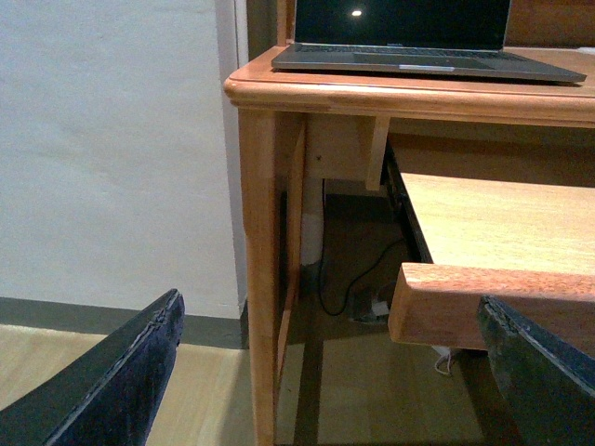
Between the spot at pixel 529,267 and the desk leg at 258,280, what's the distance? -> My estimate is 30.1 centimeters.
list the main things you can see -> laptop, wooden desk, pulled-out drawer or tray, cables, wall, floor
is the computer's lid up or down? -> The lid is up.
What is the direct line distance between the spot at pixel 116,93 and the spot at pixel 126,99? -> Somewhere around 1.9 centimeters.
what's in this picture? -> A wooden desk against a pale wall with an open laptop on top, a pulled-out drawer or tray below it and cables underneath, with two dark gripper fingers in the foreground.
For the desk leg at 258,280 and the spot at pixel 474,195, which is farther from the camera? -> That would be the desk leg at 258,280.
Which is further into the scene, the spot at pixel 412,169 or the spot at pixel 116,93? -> The more distant is the spot at pixel 116,93.
